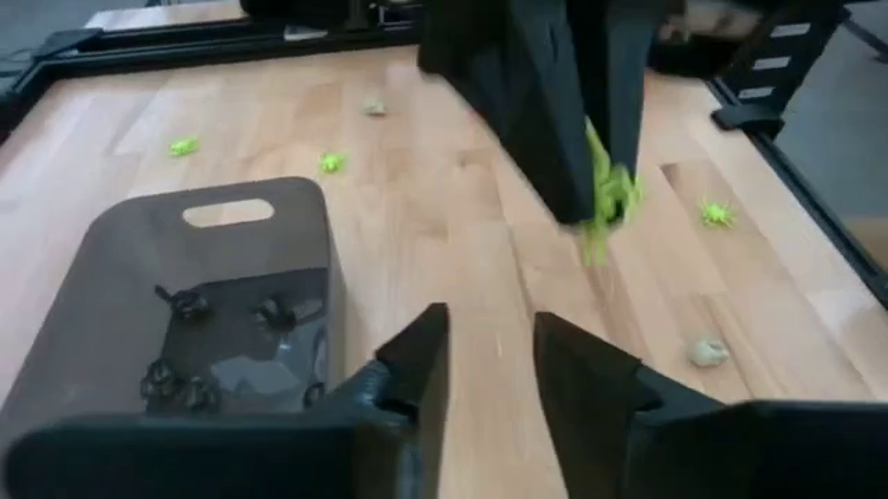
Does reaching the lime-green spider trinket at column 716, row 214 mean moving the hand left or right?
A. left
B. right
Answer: B
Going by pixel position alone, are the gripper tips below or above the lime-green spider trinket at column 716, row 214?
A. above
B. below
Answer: B
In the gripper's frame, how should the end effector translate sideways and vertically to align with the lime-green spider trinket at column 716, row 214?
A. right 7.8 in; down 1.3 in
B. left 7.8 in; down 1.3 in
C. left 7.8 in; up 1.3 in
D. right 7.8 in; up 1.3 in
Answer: A
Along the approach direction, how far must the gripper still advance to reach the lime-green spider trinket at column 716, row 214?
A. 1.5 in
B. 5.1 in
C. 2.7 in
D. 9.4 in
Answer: D
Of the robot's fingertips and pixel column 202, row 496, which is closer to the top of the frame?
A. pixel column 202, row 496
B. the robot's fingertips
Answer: B
